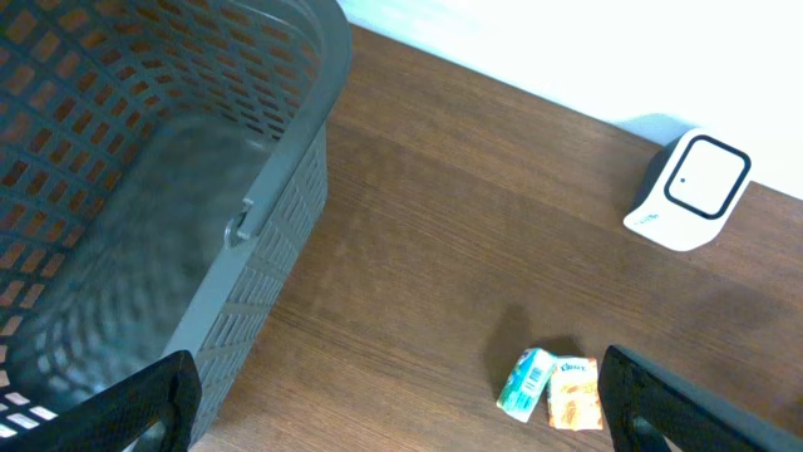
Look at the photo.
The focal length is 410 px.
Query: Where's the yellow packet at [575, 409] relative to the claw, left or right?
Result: Right.
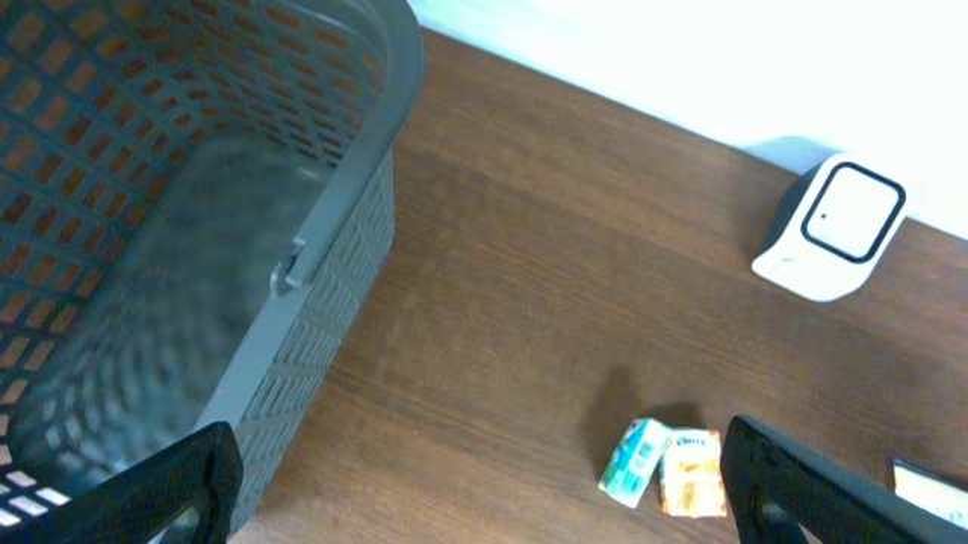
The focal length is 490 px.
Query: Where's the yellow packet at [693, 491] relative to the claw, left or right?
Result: Right.
